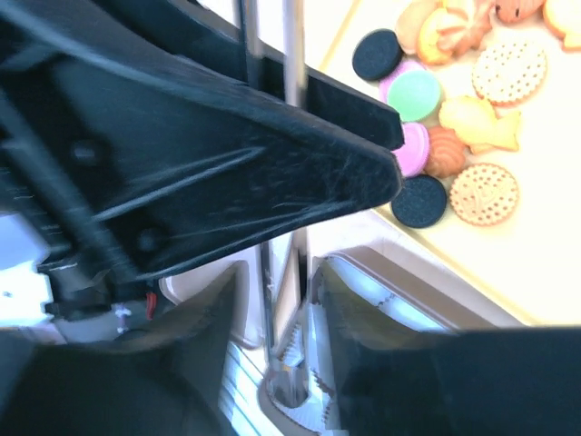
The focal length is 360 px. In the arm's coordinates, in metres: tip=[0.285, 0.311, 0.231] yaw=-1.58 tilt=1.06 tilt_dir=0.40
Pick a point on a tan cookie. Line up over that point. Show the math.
Tan cookie: at (509, 70)
Going straight down, the gripper lands at: (279, 267)
Gap right in the image ≈ 0.075 m
Gap up in the image ≈ 0.136 m
Image right, in the arm's axes = (cos(yaw), sin(yaw)) = (cos(-1.58), sin(-1.58)) = (-0.009, -1.000)
Image up, in the arm's axes = (-sin(yaw), cos(yaw)) = (1.000, -0.009)
Move = gap right × image right + gap up × image up = 0.075 × (-0.009, -1.000) + 0.136 × (1.000, -0.009) = (0.135, -0.076) m
Goal = tip + move = (0.285, 0.311) + (0.135, -0.076) = (0.420, 0.235) m
Length of the move = √(0.135² + (-0.076)²) = 0.155 m
Lined up before the move (within 0.02 m)? 0.155 ≥ 0.02, so no
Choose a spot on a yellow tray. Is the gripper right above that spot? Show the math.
Yellow tray: at (521, 261)
Going straight down, the gripper lands at: (279, 267)
Gap right in the image ≈ 0.076 m
Gap up in the image ≈ -0.006 m
Image right, in the arm's axes = (cos(yaw), sin(yaw)) = (cos(-1.58), sin(-1.58)) = (-0.009, -1.000)
Image up, in the arm's axes = (-sin(yaw), cos(yaw)) = (1.000, -0.009)
Move = gap right × image right + gap up × image up = 0.076 × (-0.009, -1.000) + (-0.006) × (1.000, -0.009) = (-0.007, -0.076) m
Goal = tip + move = (0.285, 0.311) + (-0.007, -0.076) = (0.278, 0.235) m
Length of the move = √((-0.007)² + (-0.076)²) = 0.076 m
Lined up (within 0.02 m)? 0.076 ≥ 0.02, so no
